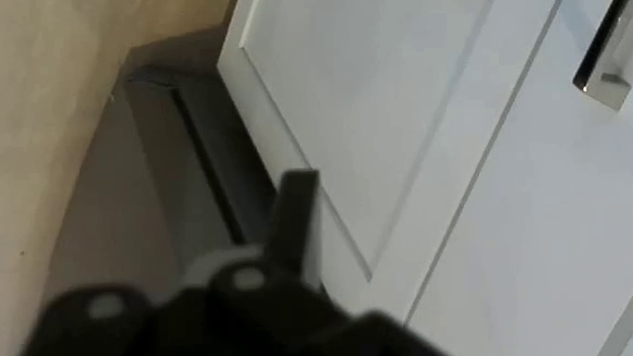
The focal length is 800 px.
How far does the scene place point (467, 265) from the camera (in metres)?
0.56

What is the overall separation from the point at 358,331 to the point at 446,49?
532 mm

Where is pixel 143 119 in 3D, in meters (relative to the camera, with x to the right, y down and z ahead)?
(-0.215, -0.075, 1.019)

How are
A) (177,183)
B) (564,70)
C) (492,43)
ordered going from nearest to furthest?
(564,70) → (492,43) → (177,183)

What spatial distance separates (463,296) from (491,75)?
15.7cm

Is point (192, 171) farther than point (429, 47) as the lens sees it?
Yes

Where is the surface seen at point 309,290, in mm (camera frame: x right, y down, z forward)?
(-1, 16, 115)

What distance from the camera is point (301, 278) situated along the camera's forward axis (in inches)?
5.01

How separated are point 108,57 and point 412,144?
2.118 feet

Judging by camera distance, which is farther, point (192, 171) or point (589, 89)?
point (192, 171)

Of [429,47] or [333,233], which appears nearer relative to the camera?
[429,47]

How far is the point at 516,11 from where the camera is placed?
532mm

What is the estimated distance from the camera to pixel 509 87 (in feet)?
1.75

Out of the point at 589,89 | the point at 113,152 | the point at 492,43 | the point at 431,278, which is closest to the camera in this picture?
the point at 589,89

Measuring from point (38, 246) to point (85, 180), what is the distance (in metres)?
0.17

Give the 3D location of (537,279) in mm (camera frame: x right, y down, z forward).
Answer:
(139, 63, 498)

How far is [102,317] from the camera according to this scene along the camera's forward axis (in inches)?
4.25

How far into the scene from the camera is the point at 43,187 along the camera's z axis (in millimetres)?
1241

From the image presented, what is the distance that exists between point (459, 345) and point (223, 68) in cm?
62.0

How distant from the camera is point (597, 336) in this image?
1.476 ft

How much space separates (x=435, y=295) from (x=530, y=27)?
0.21 metres

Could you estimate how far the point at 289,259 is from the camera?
0.418 ft

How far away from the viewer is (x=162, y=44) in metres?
1.17
